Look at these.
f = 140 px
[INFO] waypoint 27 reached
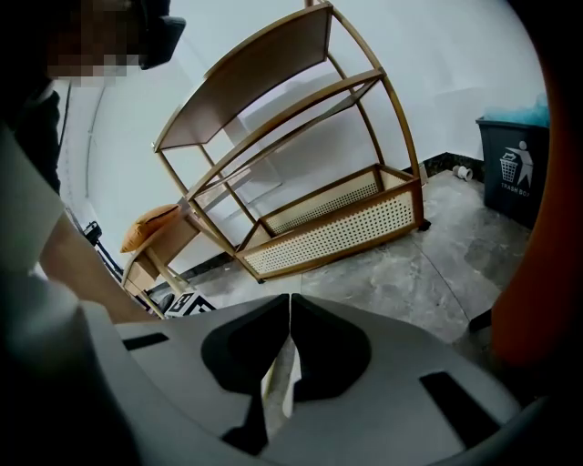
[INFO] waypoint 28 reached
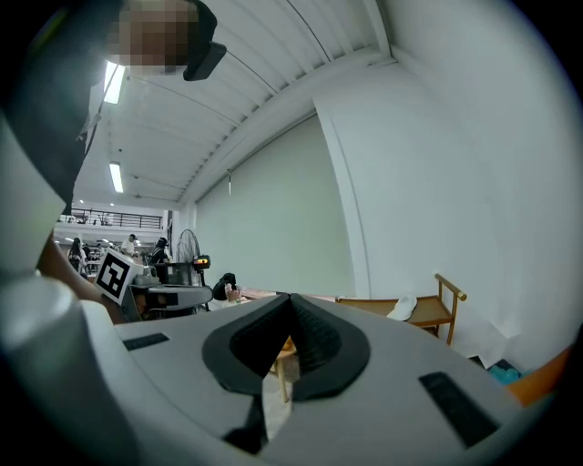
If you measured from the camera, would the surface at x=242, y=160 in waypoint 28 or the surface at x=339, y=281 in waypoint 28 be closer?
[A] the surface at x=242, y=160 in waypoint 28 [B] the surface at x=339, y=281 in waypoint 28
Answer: [B] the surface at x=339, y=281 in waypoint 28
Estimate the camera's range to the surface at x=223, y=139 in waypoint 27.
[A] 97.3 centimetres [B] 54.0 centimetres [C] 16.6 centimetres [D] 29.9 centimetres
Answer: [B] 54.0 centimetres
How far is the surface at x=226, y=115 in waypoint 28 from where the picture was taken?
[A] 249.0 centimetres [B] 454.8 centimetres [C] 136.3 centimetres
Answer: [C] 136.3 centimetres
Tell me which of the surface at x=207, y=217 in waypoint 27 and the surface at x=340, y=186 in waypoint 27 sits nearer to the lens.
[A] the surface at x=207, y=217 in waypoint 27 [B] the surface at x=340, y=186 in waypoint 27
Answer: [A] the surface at x=207, y=217 in waypoint 27
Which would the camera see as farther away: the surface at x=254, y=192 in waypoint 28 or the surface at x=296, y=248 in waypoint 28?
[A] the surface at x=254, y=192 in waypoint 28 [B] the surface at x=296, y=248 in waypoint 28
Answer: [A] the surface at x=254, y=192 in waypoint 28
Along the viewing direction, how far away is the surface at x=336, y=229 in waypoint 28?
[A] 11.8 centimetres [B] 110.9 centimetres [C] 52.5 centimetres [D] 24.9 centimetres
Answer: [B] 110.9 centimetres
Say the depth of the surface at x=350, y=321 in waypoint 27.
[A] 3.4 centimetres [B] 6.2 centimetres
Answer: [B] 6.2 centimetres
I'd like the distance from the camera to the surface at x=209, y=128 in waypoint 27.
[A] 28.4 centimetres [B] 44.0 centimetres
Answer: [B] 44.0 centimetres
